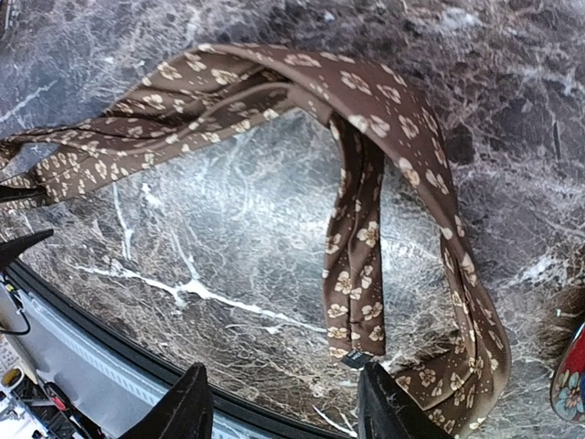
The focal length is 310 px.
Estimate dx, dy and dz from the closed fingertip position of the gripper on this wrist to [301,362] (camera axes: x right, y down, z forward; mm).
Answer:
(11, 46, 107)

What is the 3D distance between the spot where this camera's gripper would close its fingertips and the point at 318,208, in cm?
8.4

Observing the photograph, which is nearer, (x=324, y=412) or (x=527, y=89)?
(x=527, y=89)

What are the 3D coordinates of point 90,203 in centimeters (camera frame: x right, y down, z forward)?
(-15.3, -1.3, 21.6)

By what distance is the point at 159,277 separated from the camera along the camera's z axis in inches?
8.50

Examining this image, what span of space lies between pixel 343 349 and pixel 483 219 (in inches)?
4.19

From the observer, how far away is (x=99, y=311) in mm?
281

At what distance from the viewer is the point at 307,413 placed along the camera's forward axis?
0.225m

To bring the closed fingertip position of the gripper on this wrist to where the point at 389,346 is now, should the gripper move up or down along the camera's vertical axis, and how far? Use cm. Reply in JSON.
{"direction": "down", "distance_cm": 2.3}

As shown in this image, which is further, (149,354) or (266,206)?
(149,354)

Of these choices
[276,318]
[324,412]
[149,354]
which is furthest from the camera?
[149,354]

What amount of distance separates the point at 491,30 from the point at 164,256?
227 mm

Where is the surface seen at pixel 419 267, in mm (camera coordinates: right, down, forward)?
(67, 24, 146)

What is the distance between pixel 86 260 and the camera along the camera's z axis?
0.250 m

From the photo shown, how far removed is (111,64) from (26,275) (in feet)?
1.212

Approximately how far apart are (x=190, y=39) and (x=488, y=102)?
14.5cm

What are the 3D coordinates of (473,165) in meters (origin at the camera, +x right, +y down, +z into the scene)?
(0.083, -0.024, 0.118)

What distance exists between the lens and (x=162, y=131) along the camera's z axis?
6.29 inches

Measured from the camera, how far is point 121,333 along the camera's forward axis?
28.0 centimetres

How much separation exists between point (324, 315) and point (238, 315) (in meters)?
0.061

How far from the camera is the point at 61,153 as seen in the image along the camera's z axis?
20.0cm

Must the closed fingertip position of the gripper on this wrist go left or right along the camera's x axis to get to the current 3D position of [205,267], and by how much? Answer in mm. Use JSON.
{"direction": "left", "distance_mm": 51}

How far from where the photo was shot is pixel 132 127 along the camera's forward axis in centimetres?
16.3

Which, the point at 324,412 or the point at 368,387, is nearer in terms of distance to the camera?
the point at 368,387

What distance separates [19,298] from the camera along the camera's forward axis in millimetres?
394

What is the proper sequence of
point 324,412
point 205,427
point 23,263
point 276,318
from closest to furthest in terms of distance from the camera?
point 205,427 < point 276,318 < point 324,412 < point 23,263

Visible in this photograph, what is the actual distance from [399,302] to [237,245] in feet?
0.317
